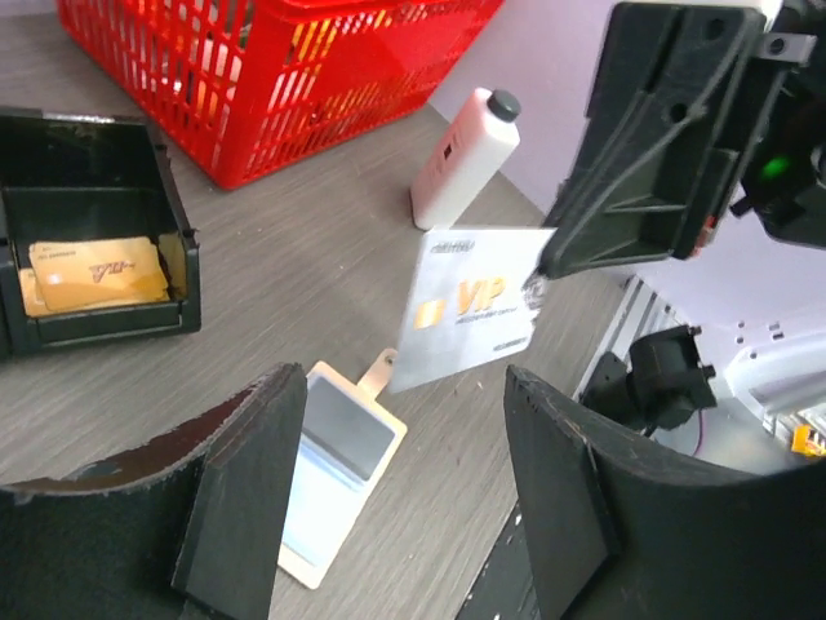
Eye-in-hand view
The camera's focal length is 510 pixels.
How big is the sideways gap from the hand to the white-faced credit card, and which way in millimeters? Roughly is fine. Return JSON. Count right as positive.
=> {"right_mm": 24}
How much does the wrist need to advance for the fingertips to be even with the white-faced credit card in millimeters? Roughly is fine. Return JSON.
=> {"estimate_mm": 33}
